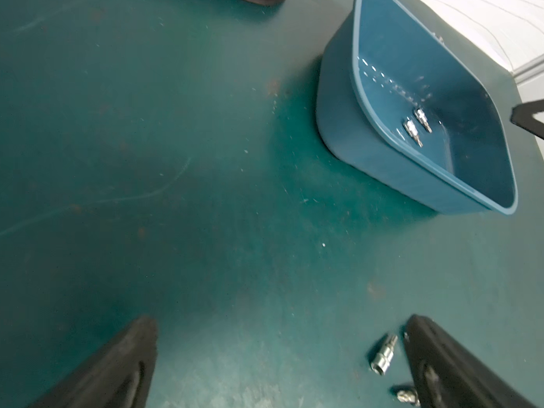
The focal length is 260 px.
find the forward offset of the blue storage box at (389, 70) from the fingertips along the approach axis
Looks like 26.7 cm.
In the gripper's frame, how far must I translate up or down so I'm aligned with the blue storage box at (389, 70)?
Move the gripper 6.2 cm up.
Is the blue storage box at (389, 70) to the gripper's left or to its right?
That's right.
